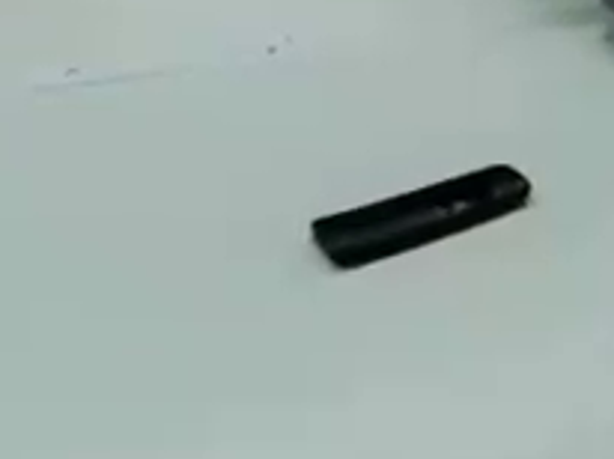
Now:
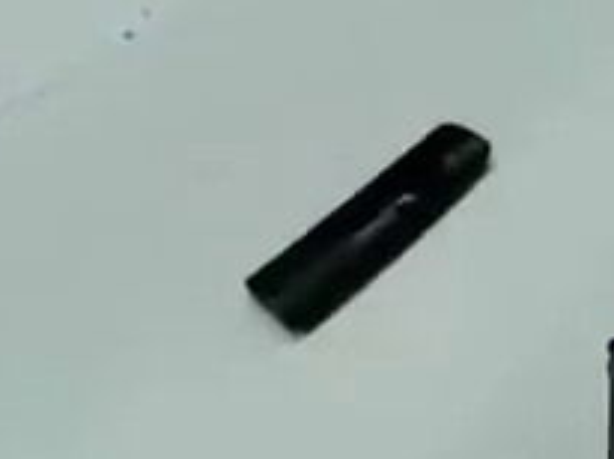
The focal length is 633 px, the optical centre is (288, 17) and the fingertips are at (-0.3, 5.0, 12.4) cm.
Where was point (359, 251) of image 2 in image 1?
[408, 229]
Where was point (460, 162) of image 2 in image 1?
[505, 193]
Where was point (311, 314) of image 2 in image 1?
[356, 259]
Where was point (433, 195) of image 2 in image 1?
[478, 208]
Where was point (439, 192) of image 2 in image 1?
[483, 207]
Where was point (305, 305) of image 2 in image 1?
[353, 252]
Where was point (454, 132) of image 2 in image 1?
[507, 172]
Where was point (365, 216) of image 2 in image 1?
[420, 206]
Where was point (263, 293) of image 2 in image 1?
[322, 235]
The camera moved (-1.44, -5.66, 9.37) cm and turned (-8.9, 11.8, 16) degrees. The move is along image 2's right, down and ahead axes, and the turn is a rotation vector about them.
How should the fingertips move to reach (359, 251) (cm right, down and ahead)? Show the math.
Same point in image 1: (408, 229)
Lens distortion: large, but it has little effect on this depth
Corrected for the turn = (408, 229) rotated by (8.9, -11.8, -16) degrees = (313, 101)
Shift in y = 101 - 251 = -150 px
Pixels from centre = 101 - 17 = 84 px
Depth = (focal length × move down - pixels from centre × move ahead) / shift = (633 × (-5.66) - 84 × 9.37) / (-150) = (-3582.78 - 787.08) / (-150) = -4369.86 / (-150) = 29.1 cm
Right of the camera ≈ 3.4 cm
Down from the camera ≈ 11.4 cm
Offset = (right, down, depth) - fingertips = (3.4, 11.4, 29.1) - (-0.3, 5.0, 12.4) = (3.7, 6.4, 16.7) cm
Between the fingers? no
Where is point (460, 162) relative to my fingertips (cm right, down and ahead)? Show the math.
Same point in image 1: (505, 193)
Lens distortion: large, but it has little effect on this depth
Corrected for the turn = (505, 193) rotated by (8.9, -11.8, -16) degrees = (389, 42)
Shift in y = 42 - 162 = -120 px
Pixels from centre = 42 - 17 = 25 px
Depth = (focal length × move down - pixels from centre × move ahead) / shift = (633 × (-5.66) - 25 × 9.37) / (-120) = (-3582.78 - 234.25) / (-120) = -3817.03 / (-120) = 31.8 cm
Right of the camera ≈ 9.0 cm
Down from the camera ≈ 7.6 cm
Offset = (right, down, depth) - fingertips = (9.0, 7.6, 31.8) - (-0.3, 5.0, 12.4) = (9.3, 2.6, 19.4) cm
Between the fingers? no
